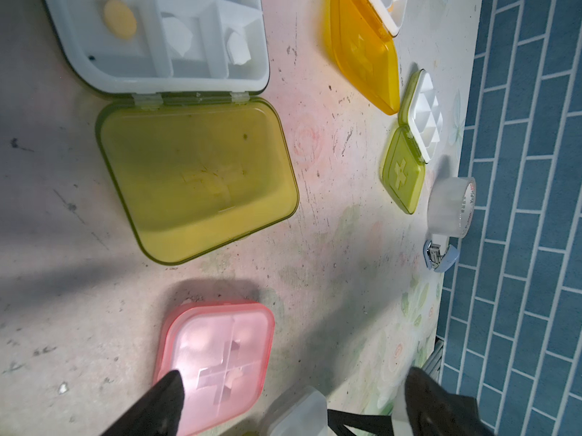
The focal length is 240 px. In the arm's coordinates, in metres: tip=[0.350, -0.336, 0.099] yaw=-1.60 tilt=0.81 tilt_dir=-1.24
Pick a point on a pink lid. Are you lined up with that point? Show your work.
Pink lid: pixel (215, 344)
Spot straight below the gripper: (212, 308)
Offset right in the picture ≈ 0.000 m
Offset up in the picture ≈ -0.020 m
Picture right, in the arm's axes = (cos(yaw), sin(yaw)) = (cos(-1.60), sin(-1.60)) = (-0.029, -1.000)
Picture up, in the arm's axes = (-sin(yaw), cos(yaw)) = (1.000, -0.029)
Move = offset right × picture right + offset up × picture up = 0.000 × (-0.029, -1.000) + (-0.020) × (1.000, -0.029) = (-0.020, 0.001) m
Target = tip + move = (0.350, -0.336) + (-0.020, 0.001) = (0.330, -0.335) m
Length of the move = √((-0.020)² + 0.001²) = 0.02002 m
Lined up (within 0.02 m)? 0.02002 ≥ 0.02, so no
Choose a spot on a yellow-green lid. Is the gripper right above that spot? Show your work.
Yellow-green lid: pixel (198, 162)
Spot straight below the gripper: (212, 308)
Offset right in the picture ≈ 0.003 m
Offset up in the picture ≈ 0.077 m
Picture right, in the arm's axes = (cos(yaw), sin(yaw)) = (cos(-1.60), sin(-1.60)) = (-0.029, -1.000)
Picture up, in the arm's axes = (-sin(yaw), cos(yaw)) = (1.000, -0.029)
Move = offset right × picture right + offset up × picture up = 0.003 × (-0.029, -1.000) + 0.077 × (1.000, -0.029) = (0.077, -0.005) m
Target = tip + move = (0.350, -0.336) + (0.077, -0.005) = (0.427, -0.341) m
Length of the move = √(0.077² + (-0.005)²) = 0.077 m
Lined up (within 0.02 m)? 0.077 ≥ 0.02, so no
